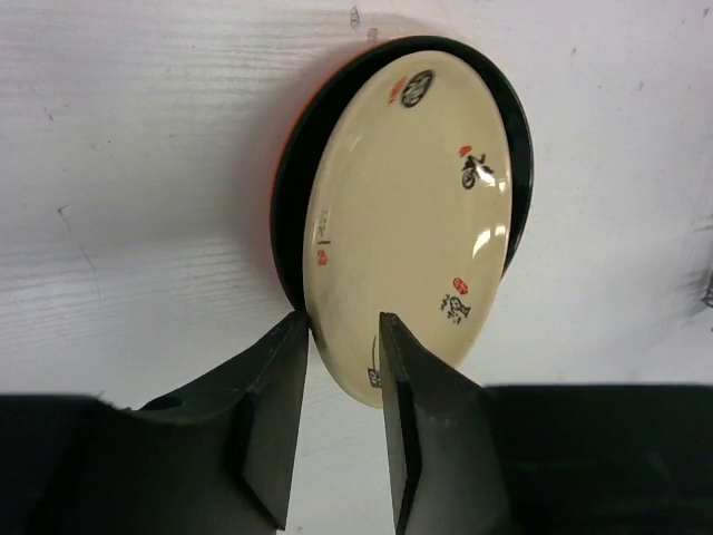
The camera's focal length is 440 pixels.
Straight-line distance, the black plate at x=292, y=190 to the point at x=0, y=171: 96 mm.
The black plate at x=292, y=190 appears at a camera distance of 165 mm.
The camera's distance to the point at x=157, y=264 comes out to 177 mm.
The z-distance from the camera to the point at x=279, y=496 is 98 mm.
